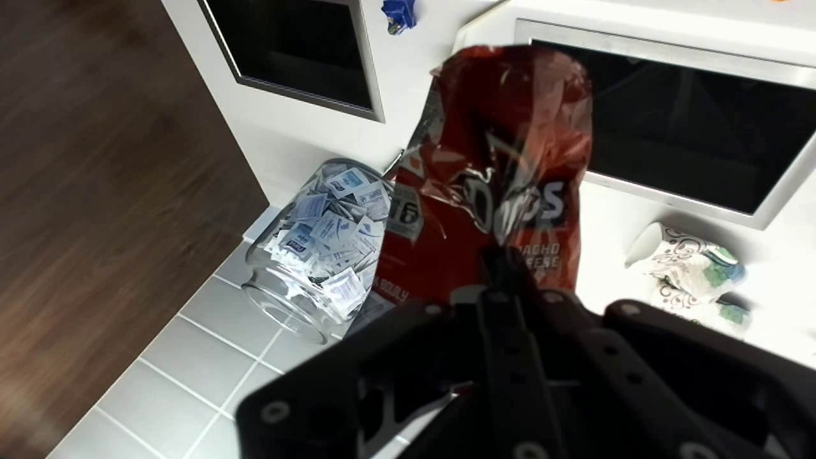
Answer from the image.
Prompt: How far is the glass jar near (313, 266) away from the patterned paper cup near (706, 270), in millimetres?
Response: 509

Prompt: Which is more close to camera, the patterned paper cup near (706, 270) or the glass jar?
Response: patterned paper cup

